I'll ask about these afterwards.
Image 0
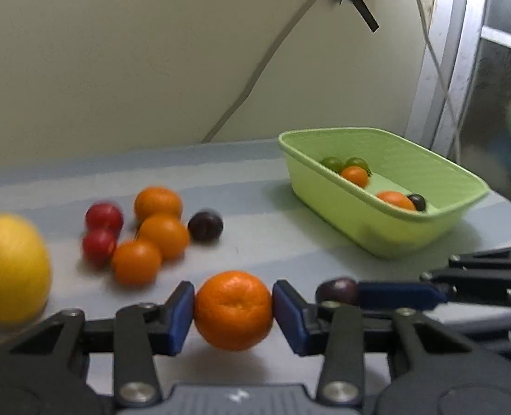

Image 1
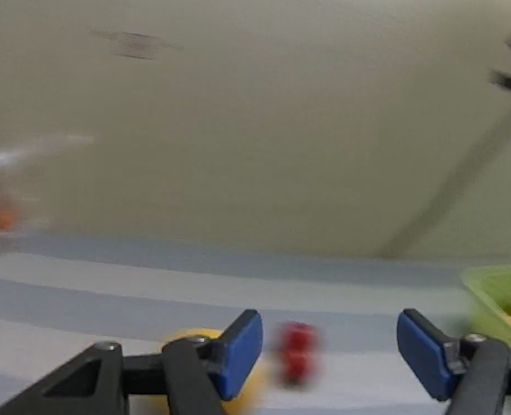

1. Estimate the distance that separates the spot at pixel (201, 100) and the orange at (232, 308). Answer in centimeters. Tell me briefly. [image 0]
It's about 38 cm.
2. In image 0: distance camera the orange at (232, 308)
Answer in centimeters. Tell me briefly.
13 cm, roughly.
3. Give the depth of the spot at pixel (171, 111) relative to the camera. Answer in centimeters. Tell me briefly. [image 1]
I'd say 45 cm.
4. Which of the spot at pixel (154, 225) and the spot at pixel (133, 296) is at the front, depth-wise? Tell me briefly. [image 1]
The spot at pixel (133, 296), it seems.
